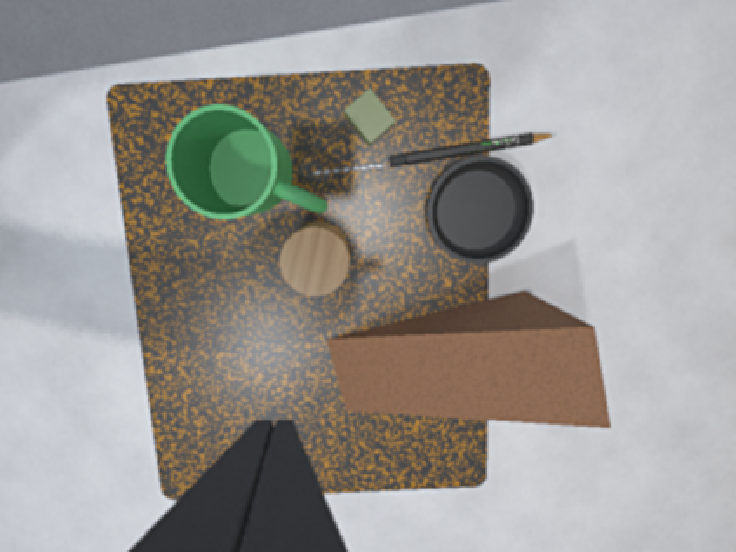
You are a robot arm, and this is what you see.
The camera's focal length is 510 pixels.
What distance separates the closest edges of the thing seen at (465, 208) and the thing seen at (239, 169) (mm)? 83
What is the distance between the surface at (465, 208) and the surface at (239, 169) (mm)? 188
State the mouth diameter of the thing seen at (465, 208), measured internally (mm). 77
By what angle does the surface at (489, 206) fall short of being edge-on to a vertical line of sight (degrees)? 90
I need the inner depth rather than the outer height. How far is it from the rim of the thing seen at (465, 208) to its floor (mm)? 14
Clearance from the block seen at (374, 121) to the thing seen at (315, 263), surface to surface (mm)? 70
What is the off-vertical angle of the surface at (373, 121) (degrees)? 90
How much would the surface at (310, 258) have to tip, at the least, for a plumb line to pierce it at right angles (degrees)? 0
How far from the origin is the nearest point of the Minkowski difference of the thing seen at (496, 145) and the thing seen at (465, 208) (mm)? 6
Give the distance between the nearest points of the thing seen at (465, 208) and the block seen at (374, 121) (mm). 54
